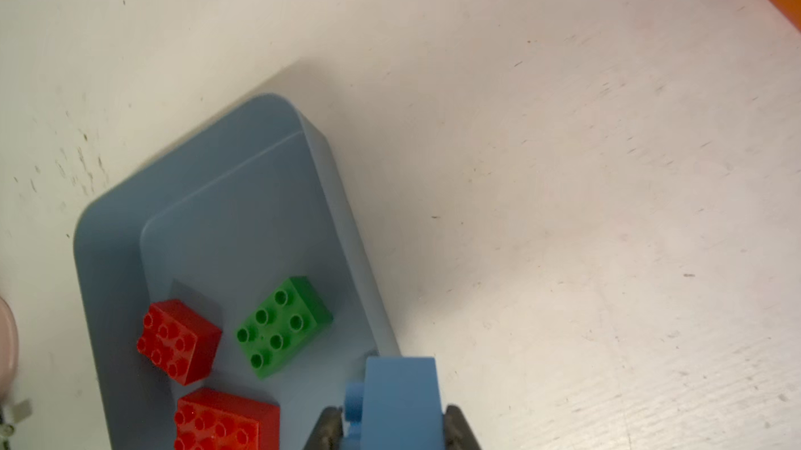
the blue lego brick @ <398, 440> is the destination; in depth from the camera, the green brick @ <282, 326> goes closer
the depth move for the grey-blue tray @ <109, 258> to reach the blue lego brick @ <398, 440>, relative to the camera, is closer
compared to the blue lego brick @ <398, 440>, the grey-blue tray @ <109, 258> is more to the left in this shot.
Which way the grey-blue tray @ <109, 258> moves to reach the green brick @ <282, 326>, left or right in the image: right.
